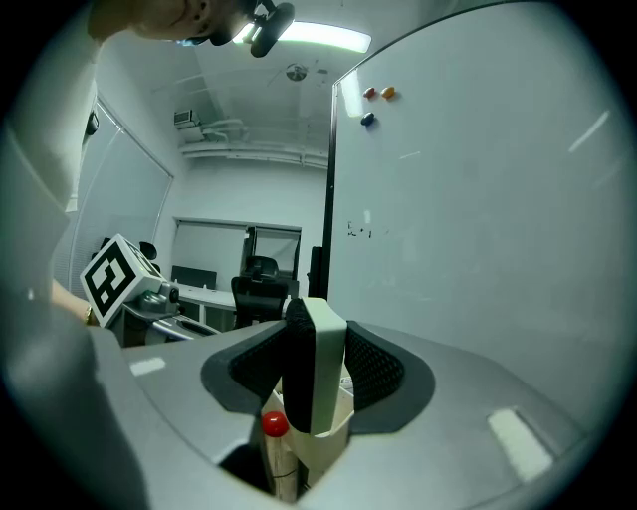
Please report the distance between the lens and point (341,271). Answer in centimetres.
22.7 centimetres.

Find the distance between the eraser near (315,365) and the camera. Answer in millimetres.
85 millimetres.

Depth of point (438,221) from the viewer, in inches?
5.1 inches.

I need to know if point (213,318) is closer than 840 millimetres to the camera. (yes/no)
No.

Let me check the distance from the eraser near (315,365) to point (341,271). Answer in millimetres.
154 millimetres.

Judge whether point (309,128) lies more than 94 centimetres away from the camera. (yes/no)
Yes.

